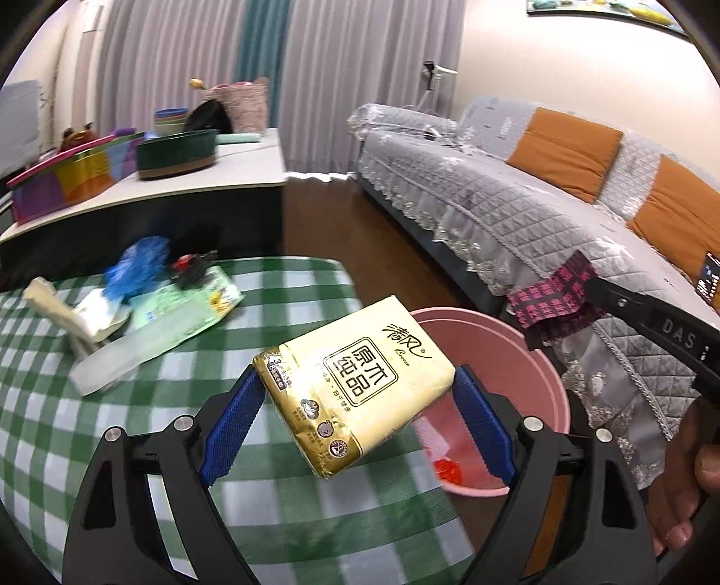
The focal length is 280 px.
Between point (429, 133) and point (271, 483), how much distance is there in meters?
1.685

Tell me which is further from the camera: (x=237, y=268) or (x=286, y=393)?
(x=237, y=268)

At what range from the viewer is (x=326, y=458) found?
8.3 cm

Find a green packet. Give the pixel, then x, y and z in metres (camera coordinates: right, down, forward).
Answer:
[189,306], at (-0.171, 0.013, 0.240)

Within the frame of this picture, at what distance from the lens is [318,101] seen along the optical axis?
163.6cm

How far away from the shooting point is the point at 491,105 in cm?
130.6

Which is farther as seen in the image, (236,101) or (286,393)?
(236,101)

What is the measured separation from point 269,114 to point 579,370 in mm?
2120

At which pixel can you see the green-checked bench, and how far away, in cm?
(293, 288), 29.6 cm

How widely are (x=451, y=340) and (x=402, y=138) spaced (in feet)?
3.709

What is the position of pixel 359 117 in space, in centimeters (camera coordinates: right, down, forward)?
(-0.7, -109.0, 146.6)

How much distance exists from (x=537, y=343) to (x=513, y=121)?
1.585 metres

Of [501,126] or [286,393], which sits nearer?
[286,393]

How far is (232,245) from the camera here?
0.317 metres

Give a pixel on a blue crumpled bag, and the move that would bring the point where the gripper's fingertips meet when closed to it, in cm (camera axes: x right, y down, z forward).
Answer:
[135,270], offset (-23.7, -5.9, 9.1)

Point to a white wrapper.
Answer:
(99,311)

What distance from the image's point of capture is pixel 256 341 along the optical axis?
230mm

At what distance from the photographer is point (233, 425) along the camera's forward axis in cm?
7.8

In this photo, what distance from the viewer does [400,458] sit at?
0.161 meters

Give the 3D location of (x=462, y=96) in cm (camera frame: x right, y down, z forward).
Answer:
(81.8, -158.3, 170.2)

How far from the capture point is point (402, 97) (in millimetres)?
1802

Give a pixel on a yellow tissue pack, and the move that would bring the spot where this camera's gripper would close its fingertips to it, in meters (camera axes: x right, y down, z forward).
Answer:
(360,383), offset (0.000, -0.001, -0.030)
